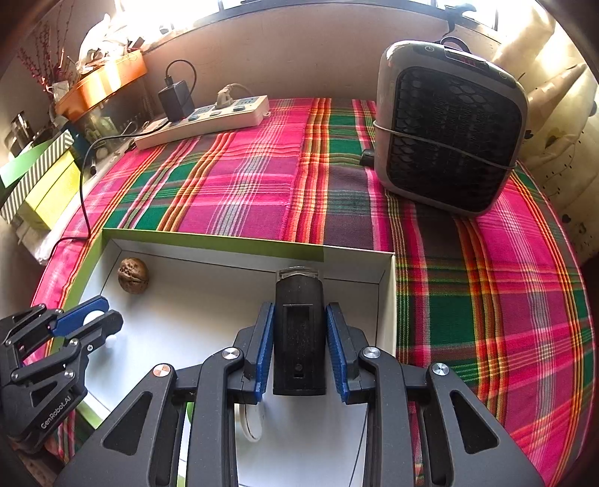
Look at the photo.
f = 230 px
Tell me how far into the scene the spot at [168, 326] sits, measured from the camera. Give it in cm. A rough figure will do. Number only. 14
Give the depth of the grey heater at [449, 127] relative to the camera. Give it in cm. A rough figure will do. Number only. 11
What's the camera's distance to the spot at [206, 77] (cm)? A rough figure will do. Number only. 38
